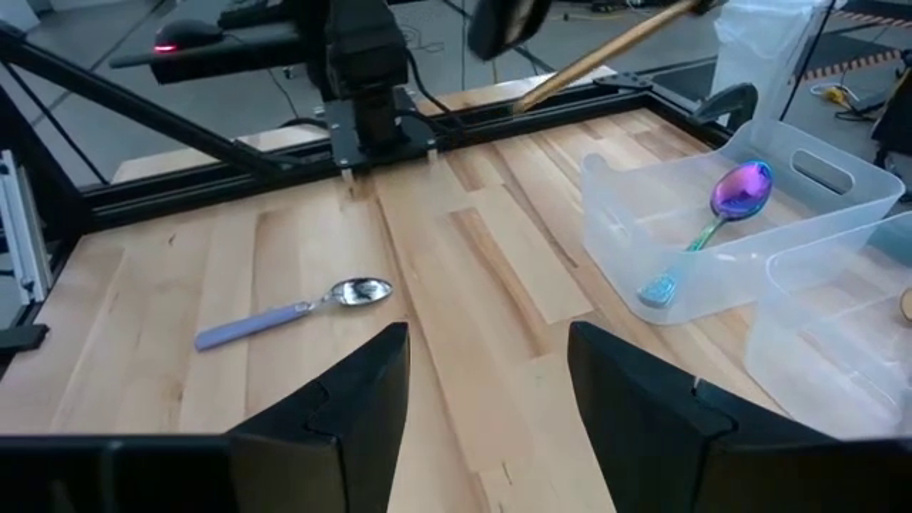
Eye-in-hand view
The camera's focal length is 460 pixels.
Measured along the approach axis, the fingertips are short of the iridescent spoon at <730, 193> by 307 millimetres.
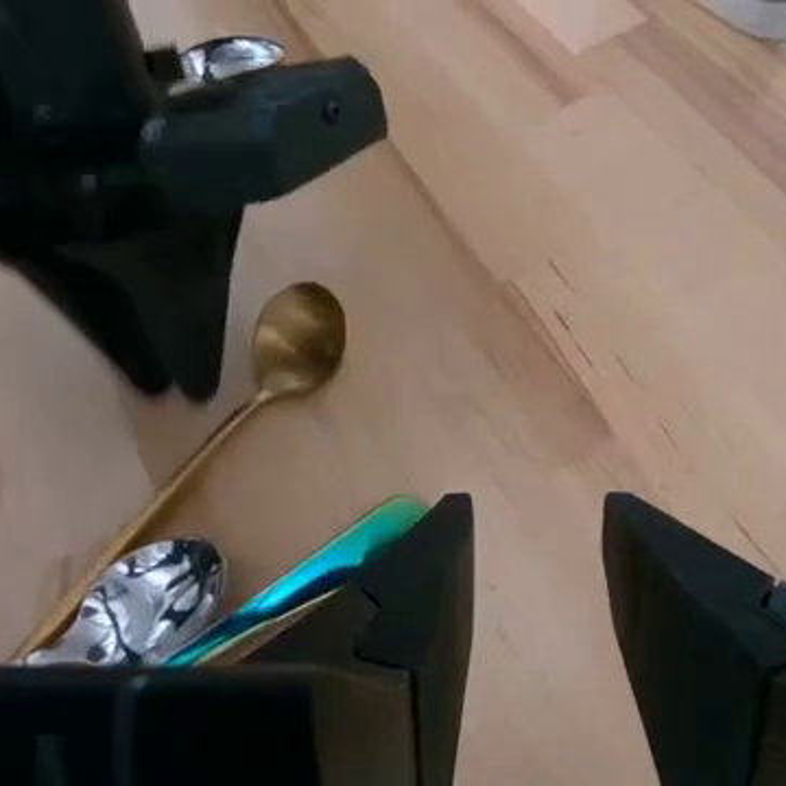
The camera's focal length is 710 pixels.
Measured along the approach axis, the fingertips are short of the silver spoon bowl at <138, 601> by 71 millimetres.
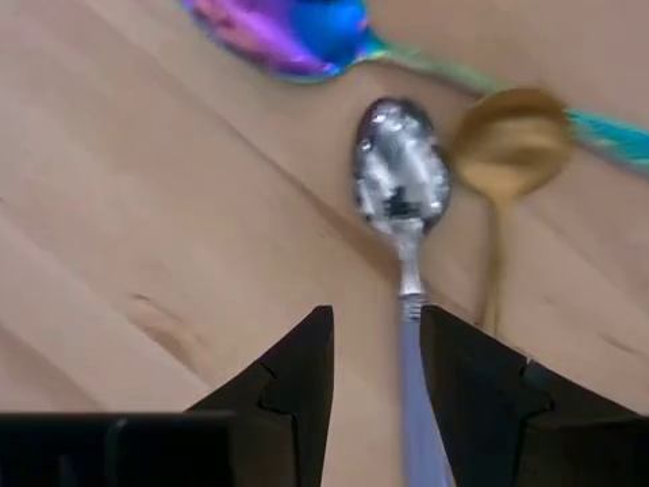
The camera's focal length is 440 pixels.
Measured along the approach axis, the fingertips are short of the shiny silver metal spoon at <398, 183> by 59 millimetres.
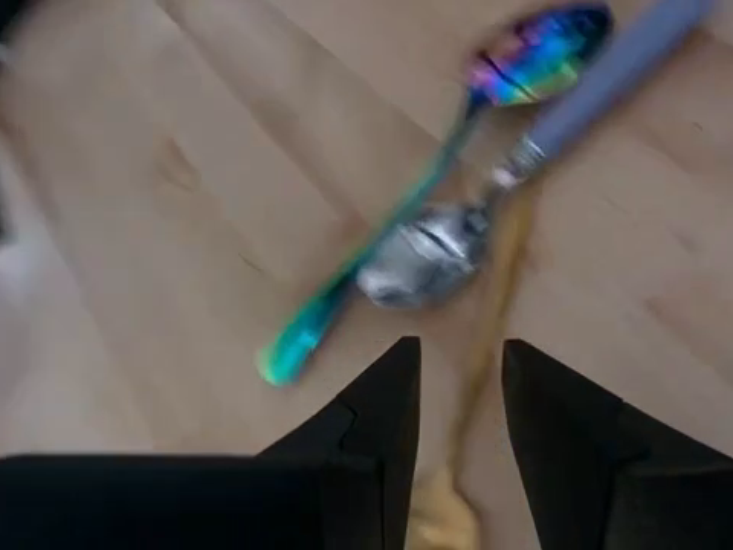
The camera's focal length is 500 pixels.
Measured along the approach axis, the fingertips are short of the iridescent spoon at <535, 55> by 110 millimetres.
